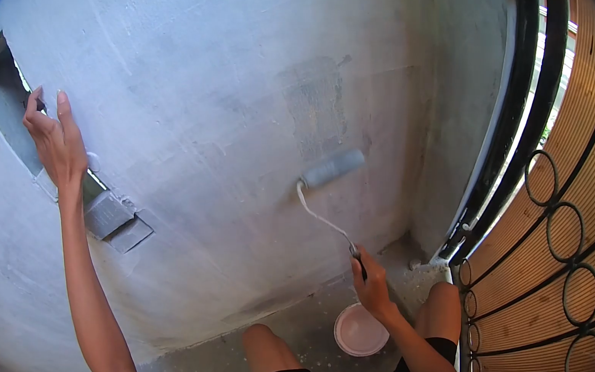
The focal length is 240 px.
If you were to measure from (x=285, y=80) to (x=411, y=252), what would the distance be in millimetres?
779

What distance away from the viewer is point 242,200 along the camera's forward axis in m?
0.397

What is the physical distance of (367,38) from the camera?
28.7 cm

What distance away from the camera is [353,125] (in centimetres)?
39.2

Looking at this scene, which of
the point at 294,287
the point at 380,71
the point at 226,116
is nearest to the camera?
the point at 226,116

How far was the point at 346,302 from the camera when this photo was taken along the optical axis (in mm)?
785

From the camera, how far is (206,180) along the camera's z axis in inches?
13.47

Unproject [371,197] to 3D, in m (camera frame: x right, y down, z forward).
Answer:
(0.179, 0.027, 0.555)

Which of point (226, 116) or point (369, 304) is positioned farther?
point (369, 304)

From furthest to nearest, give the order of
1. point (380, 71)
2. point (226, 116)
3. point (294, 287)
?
point (294, 287), point (380, 71), point (226, 116)

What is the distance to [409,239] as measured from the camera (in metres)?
0.829

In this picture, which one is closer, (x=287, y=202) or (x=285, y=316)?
(x=287, y=202)

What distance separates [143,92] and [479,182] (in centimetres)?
68.3

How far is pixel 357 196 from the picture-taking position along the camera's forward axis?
534 millimetres

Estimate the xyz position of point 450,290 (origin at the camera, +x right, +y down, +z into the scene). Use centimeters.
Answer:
(41.9, 27.4, 49.4)

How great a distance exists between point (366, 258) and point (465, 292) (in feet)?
1.526

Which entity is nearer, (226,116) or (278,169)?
(226,116)

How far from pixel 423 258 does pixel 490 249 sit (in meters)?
0.321

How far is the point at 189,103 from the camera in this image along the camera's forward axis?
0.850ft

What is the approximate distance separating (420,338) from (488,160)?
16.46 inches

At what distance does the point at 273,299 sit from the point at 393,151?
59.9 cm

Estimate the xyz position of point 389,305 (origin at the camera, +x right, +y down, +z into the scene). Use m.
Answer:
(0.185, 0.236, 0.403)

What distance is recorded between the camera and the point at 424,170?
0.566 metres
